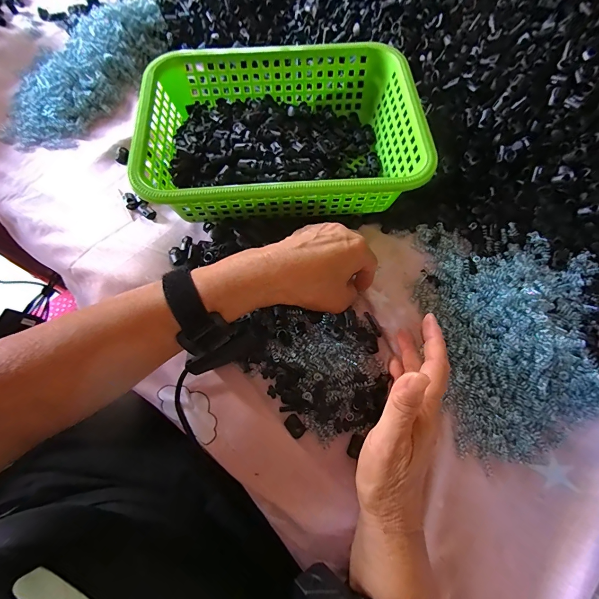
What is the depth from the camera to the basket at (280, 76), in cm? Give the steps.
Edges: (130, 144), (431, 131)
Actual span across the view: about 35.0 cm
Apparent span = sqrt((431 - 130)^2 + (144 - 131)^2) = 301 px
Focal length: about 340 px
Depth = focal length * actual span / apparent span = 340 * 35.0 / 301 = 39.5 cm
